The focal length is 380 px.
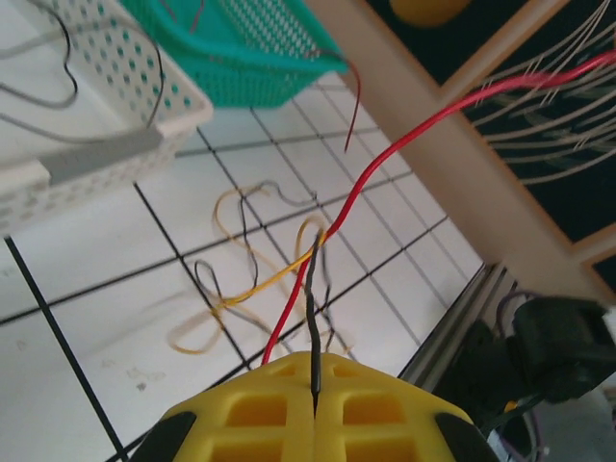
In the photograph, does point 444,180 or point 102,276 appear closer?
point 102,276

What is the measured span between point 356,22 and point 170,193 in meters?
0.59

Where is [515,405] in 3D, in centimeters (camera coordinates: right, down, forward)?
(24.0, 19.8, 43.2)

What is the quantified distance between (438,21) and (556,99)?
0.774ft

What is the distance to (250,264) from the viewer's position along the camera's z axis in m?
0.35

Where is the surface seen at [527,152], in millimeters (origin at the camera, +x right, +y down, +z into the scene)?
(369, -134, 628)

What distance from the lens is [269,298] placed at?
0.34 metres

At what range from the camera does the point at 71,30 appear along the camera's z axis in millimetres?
330

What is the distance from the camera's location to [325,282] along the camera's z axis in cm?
39.4

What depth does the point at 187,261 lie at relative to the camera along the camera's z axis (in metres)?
0.31

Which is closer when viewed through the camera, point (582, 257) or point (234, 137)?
point (234, 137)

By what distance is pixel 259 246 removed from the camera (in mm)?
367

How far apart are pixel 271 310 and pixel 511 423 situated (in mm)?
340

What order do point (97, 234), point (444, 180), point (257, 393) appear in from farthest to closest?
point (444, 180) > point (97, 234) > point (257, 393)

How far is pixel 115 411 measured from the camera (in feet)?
0.74

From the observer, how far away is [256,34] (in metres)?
0.54

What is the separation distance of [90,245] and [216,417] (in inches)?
9.89
